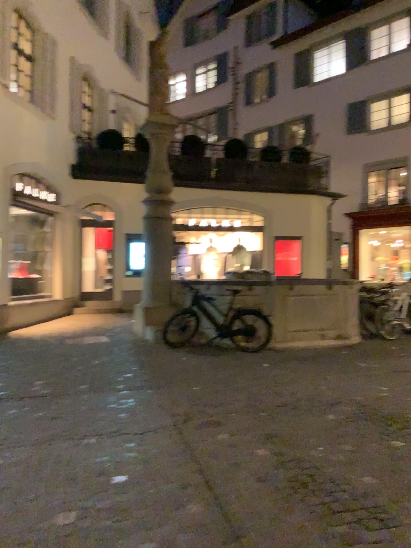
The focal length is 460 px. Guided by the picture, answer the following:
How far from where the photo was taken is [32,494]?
2619mm

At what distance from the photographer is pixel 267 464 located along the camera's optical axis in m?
3.03

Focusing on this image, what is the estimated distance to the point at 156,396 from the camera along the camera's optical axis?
4.70 m

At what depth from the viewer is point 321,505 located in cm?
252

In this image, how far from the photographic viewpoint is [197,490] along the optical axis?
2662 millimetres

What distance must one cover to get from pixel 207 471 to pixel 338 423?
144cm

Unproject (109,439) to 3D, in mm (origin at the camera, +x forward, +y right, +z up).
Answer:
(3482, -730, -1306)

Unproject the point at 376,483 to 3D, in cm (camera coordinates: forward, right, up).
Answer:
(277, 105, -131)

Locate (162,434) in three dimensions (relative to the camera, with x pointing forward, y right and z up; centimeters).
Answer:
(358, -33, -131)

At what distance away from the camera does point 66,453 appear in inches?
126

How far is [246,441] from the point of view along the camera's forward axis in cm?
345

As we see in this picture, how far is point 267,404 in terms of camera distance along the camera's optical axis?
14.5ft

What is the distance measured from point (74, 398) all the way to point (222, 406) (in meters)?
1.50

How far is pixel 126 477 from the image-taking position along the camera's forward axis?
282cm
